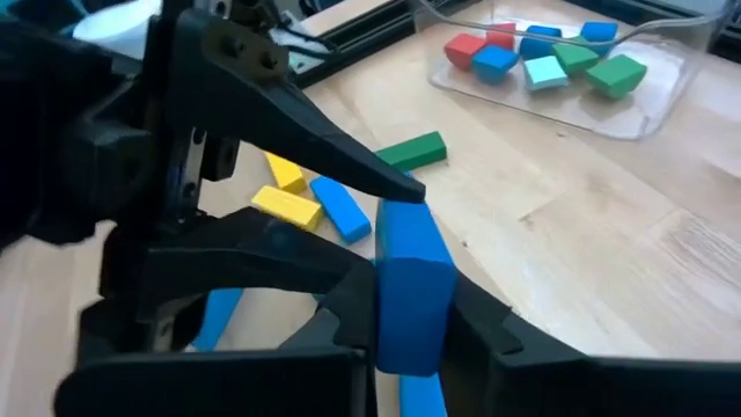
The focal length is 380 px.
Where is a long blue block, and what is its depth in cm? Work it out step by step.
Position in the image: (345, 214)
Endpoints: (328, 215), (352, 199)
Apparent span = √((352 - 328)² + (215 - 199)²) = 29 px
Physical span ≈ 2.5 cm
Depth = focal length · physical span / apparent span = 380 · 2.5 / 29 = 32.8 cm
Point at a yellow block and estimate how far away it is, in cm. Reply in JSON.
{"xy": [294, 209], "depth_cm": 33.3}
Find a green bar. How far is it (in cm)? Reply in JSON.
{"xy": [423, 150], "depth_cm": 34.0}
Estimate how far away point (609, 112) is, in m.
0.330
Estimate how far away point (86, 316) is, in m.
0.127
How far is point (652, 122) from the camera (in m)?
0.313
